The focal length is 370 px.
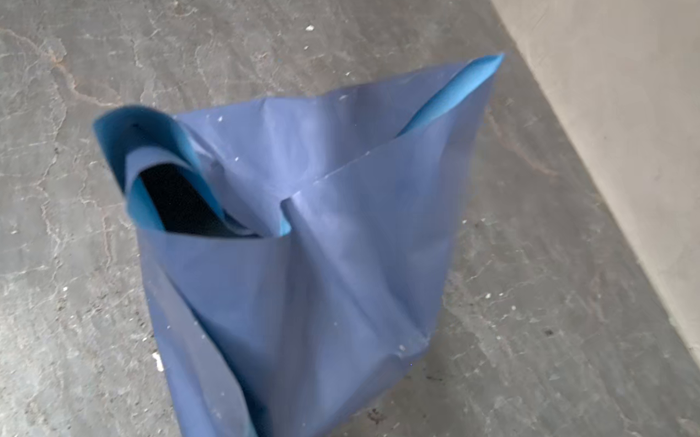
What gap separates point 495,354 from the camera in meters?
0.329

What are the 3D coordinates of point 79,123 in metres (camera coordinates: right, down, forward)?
(-0.216, -0.071, 0.272)

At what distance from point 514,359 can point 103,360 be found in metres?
0.321

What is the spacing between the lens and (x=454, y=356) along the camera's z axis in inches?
12.25

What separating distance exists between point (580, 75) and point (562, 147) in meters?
0.112

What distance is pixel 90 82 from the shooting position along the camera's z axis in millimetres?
295

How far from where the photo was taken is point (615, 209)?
51.8 centimetres

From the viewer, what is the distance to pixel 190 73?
34.3cm

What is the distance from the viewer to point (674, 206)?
0.486 metres

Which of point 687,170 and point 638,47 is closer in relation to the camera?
point 687,170

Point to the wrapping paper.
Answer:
(322, 273)

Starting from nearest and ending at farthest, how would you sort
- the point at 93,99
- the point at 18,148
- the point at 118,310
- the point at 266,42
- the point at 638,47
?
1. the point at 118,310
2. the point at 18,148
3. the point at 93,99
4. the point at 266,42
5. the point at 638,47

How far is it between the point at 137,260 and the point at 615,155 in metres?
0.568

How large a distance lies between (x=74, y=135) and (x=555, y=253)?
0.462 m

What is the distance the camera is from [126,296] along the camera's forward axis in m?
0.226

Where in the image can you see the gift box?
(174, 205)

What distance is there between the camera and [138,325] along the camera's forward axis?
0.724 ft

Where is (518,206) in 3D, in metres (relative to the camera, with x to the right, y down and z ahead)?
(0.176, -0.009, 0.439)

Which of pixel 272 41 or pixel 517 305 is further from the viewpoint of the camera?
pixel 272 41
